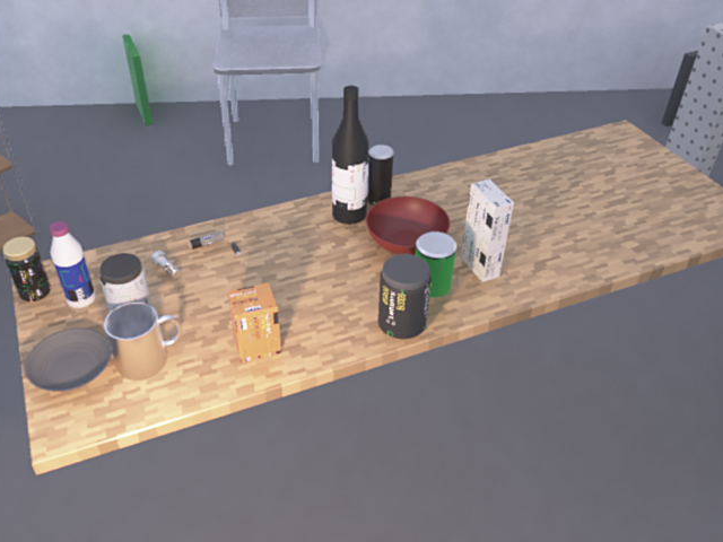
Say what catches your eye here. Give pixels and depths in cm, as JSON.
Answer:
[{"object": "jar", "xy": [26, 269], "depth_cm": 131.3}, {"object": "box", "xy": [254, 322], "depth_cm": 121.6}, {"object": "can", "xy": [438, 260], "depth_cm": 133.6}]

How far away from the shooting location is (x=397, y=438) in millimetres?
2128

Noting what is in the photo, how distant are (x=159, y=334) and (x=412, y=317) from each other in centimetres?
43.8

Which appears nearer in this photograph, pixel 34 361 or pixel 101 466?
pixel 34 361

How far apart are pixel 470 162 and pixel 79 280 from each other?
3.101 feet

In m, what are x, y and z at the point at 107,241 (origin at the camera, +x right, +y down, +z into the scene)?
(-0.989, -0.117, 2.781)

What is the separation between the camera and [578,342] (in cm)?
243.6

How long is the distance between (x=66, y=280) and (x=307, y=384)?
0.491 meters

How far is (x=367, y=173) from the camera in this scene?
152.1 cm

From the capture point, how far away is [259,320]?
121.6cm

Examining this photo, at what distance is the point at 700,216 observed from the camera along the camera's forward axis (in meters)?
1.619

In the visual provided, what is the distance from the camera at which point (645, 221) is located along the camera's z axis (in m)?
1.600

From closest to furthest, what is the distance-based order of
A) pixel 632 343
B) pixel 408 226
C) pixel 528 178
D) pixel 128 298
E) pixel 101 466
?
pixel 128 298 < pixel 408 226 < pixel 528 178 < pixel 101 466 < pixel 632 343

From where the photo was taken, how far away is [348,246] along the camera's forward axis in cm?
151.6

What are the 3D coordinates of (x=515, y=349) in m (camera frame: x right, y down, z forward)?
(0.503, 0.257, 2.406)

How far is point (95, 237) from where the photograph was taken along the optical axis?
110.05 inches

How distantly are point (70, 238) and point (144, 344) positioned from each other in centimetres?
26.3

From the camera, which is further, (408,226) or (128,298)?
(408,226)
